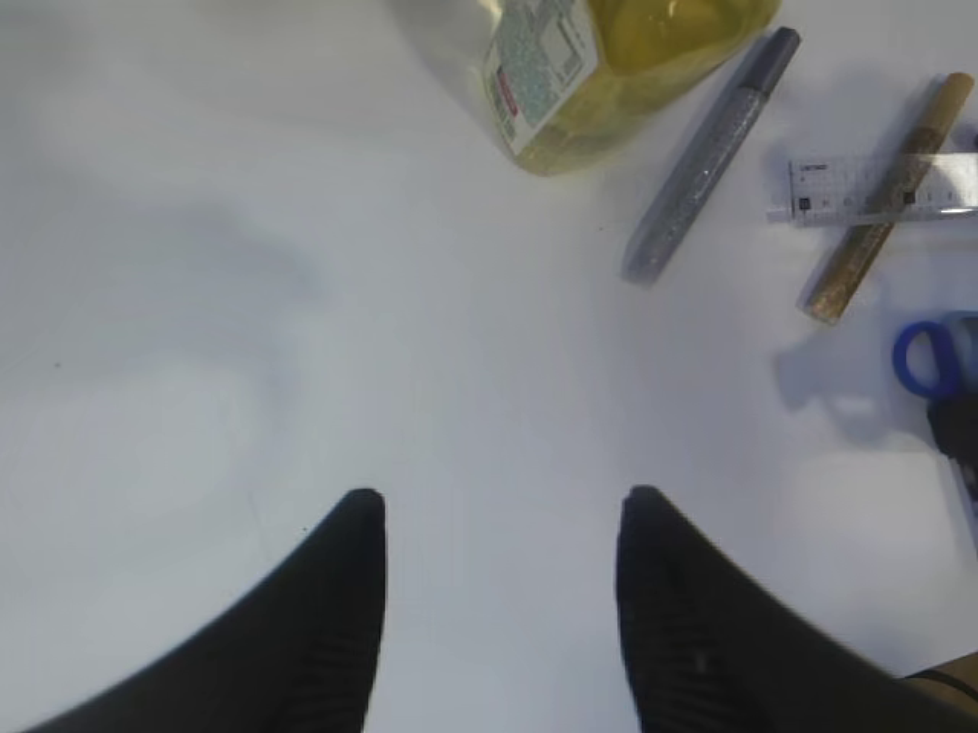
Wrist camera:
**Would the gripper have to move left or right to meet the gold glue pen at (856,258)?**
right

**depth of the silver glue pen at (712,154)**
roughly 327 mm

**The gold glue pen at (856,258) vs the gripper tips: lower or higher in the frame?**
higher

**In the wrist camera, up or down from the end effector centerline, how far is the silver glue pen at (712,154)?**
up by 31 mm

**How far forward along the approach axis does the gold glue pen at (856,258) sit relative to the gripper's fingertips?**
roughly 230 mm

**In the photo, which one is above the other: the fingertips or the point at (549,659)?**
the fingertips

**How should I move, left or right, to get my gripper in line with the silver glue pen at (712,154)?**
right

